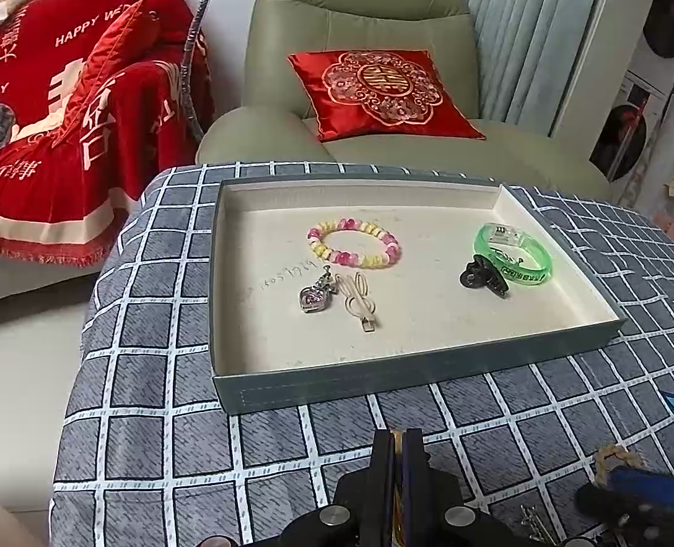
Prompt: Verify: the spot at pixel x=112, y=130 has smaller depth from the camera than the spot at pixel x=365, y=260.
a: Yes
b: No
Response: b: No

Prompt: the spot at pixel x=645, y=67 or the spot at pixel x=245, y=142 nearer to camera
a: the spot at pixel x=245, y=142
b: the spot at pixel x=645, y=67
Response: a: the spot at pixel x=245, y=142

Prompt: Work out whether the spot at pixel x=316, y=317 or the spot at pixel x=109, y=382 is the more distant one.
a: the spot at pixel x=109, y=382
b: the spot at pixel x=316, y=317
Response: b: the spot at pixel x=316, y=317

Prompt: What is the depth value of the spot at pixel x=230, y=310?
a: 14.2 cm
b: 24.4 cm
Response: b: 24.4 cm

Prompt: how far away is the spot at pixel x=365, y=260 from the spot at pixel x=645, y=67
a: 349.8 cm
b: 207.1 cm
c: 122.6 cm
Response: b: 207.1 cm

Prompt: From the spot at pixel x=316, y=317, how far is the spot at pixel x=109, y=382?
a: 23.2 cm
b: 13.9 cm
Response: b: 13.9 cm

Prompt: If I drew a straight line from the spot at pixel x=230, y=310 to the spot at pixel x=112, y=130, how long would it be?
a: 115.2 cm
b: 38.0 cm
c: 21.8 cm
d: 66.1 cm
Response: d: 66.1 cm

